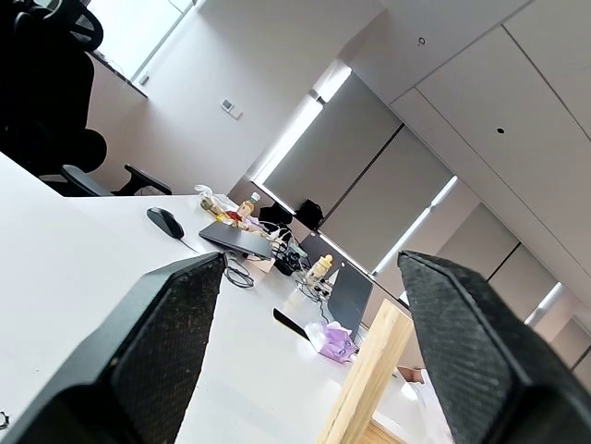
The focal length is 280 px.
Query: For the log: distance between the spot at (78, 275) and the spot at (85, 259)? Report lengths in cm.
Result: Approx. 4.2 cm
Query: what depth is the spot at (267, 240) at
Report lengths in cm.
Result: Approx. 113.3 cm
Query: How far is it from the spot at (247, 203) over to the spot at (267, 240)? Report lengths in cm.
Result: Approx. 30.8 cm
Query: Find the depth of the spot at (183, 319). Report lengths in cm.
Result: Approx. 7.1 cm
